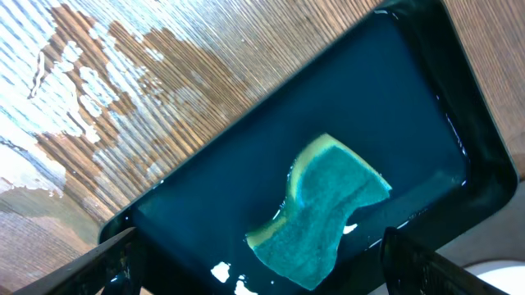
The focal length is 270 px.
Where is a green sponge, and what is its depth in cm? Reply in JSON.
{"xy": [336, 184], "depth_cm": 19.3}
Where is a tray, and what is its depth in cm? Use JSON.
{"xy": [385, 93], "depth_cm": 20.3}
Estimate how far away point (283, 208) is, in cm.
22.3
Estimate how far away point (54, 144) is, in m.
0.196
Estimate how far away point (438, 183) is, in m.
0.234
